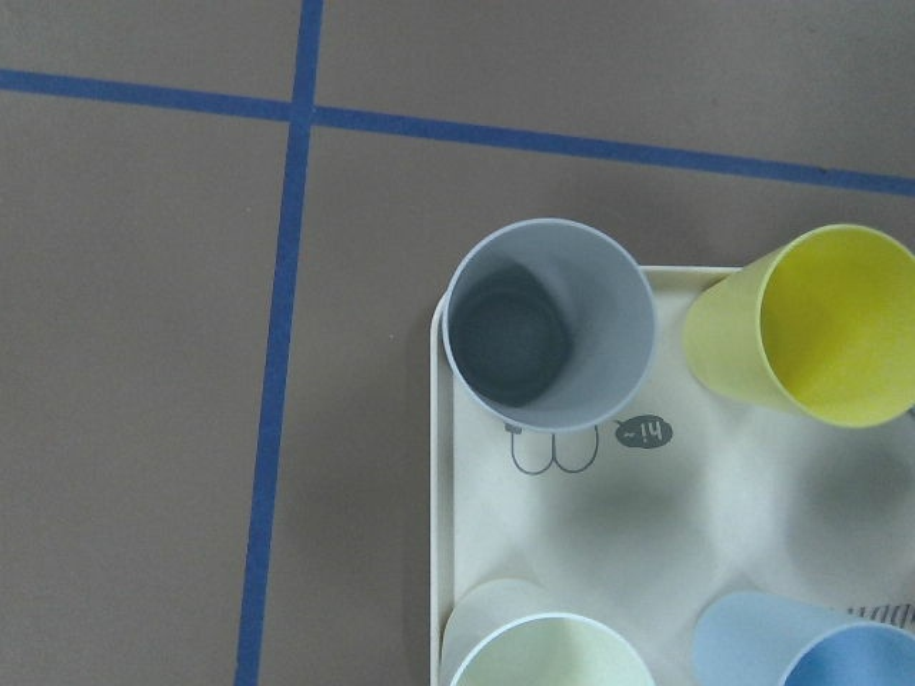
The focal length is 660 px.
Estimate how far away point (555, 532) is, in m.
0.31
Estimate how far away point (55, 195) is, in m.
0.29
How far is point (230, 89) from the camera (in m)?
0.31
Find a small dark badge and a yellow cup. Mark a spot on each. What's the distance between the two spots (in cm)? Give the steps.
Small dark badge: at (646, 429), depth ≈ 31.9 cm
Yellow cup: at (805, 332), depth ≈ 31.3 cm
Difference across the image ≈ 8.7 cm
Depth difference = 31.9 − 31.3 = 0.6 cm
Total distance = √(difference across the image² + depth difference²) = √(8.7² + 0.6²) = 8.7 cm
